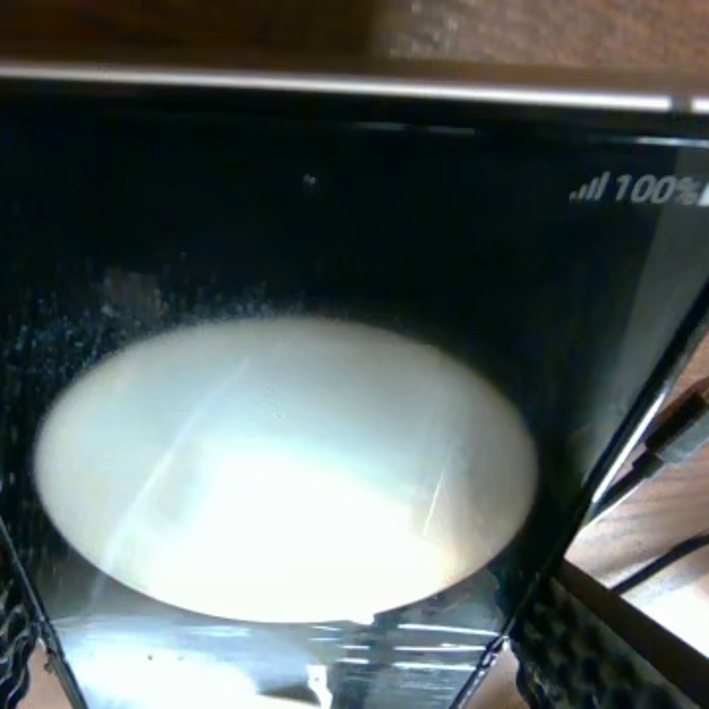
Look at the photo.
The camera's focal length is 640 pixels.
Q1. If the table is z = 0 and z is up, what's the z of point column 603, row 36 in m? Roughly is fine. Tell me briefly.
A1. Its height is 0.00 meters.

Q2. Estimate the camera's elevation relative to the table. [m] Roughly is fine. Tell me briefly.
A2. The camera is at 0.06 meters.

